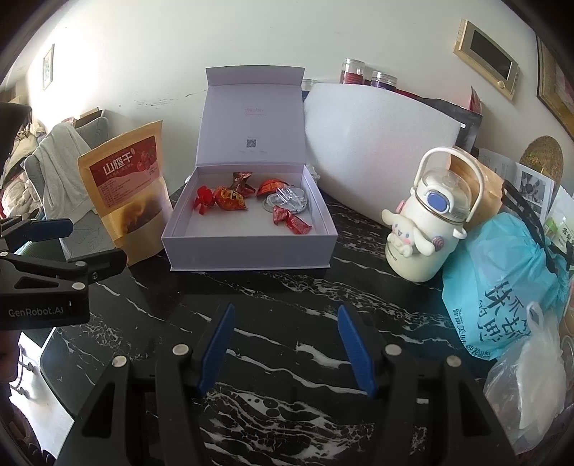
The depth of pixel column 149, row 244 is 277 mm.
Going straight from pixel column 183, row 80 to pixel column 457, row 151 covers 802 mm.
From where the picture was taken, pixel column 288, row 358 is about 210 mm away.
